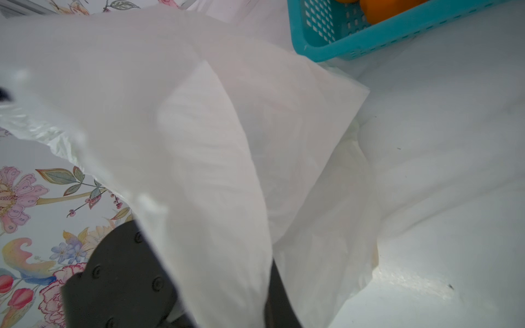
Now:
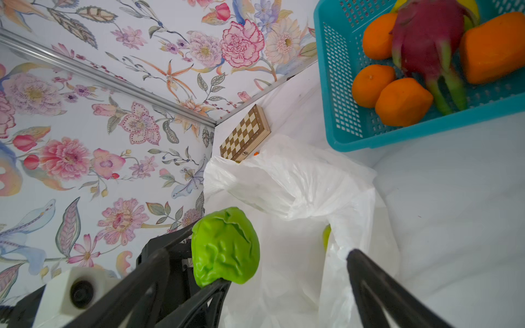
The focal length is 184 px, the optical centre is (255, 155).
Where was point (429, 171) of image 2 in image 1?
[418, 88]
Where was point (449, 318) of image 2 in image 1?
[420, 253]
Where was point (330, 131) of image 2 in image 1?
[299, 30]
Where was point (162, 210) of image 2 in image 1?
[71, 176]
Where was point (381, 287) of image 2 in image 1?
on the gripper
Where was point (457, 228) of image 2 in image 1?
[443, 157]
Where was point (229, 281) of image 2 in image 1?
moved
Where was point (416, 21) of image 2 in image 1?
out of view
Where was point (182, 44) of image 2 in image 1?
out of view
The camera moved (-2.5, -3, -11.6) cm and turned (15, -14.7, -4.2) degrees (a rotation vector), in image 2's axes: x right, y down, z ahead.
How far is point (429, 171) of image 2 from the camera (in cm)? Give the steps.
Same point in image 1: (418, 88)
Lens distortion: small
Corrected for the turn = (418, 88) rotated by (-15, 14.7, 4.2) degrees = (518, 143)
Disparity in x = 518 - 429 = 89 px
Pixels from centre = 518 - 255 = 263 px
Depth = (focal length × move right - pixels from centre × move ahead) / disparity = (184 × (-2.5) - 263 × (-11.6)) / 89 = (-460 - (-3050.8)) / 89 = 2590.8 / 89 = 29.1 cm
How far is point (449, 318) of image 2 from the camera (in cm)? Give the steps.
Same point in image 1: (420, 253)
Lens distortion: small, but non-square pixels can throw off triangulation
Depth ≈ 24.3 cm
